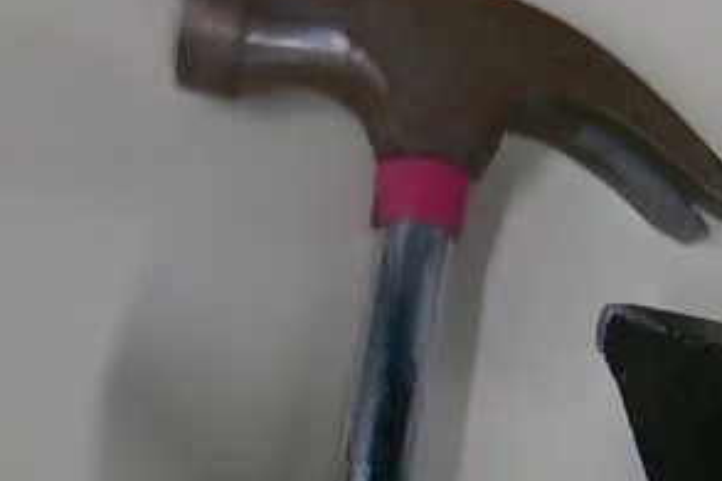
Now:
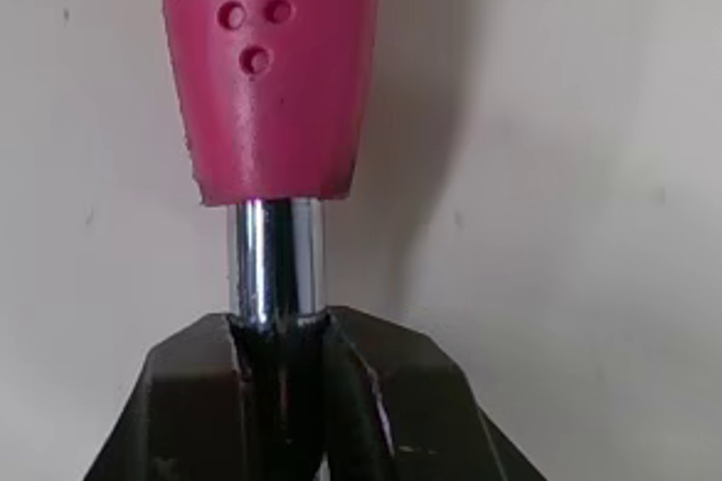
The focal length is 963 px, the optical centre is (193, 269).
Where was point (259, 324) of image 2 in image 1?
moved
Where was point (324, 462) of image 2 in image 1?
moved
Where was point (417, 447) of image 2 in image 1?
on the gripper
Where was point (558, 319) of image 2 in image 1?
out of view
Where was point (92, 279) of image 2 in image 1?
out of view
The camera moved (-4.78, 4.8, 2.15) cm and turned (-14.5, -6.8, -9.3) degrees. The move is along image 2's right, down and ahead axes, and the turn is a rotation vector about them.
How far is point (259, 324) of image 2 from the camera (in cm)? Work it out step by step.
Same point in image 1: it moved, so can't triangulate
Estimated depth ≈ 9.4 cm
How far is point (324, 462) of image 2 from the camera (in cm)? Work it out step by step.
Same point in image 1: it moved, so can't triangulate
Estimated depth ≈ 9.5 cm
